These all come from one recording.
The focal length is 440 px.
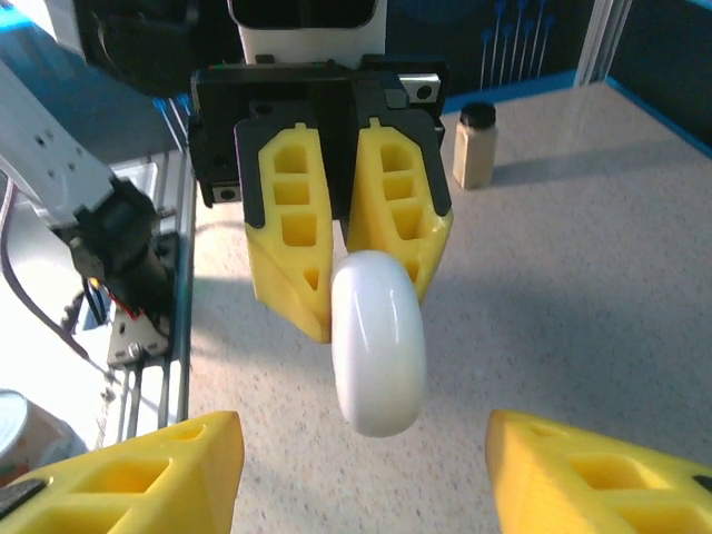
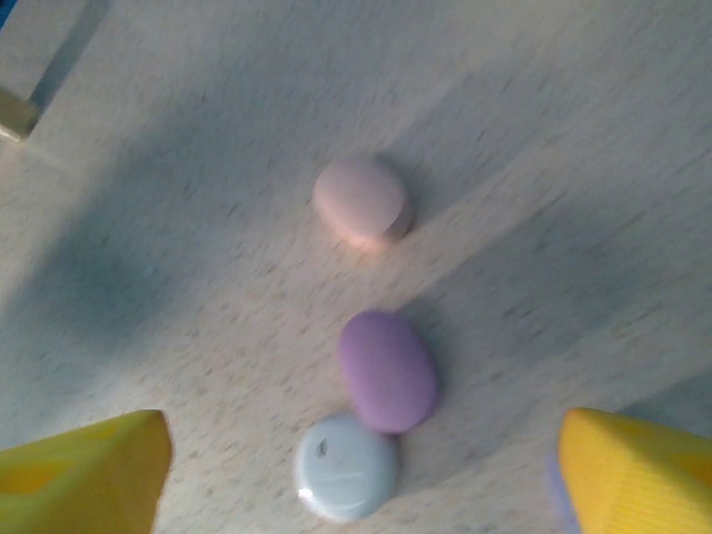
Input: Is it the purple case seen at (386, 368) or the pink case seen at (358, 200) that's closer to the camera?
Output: The purple case.
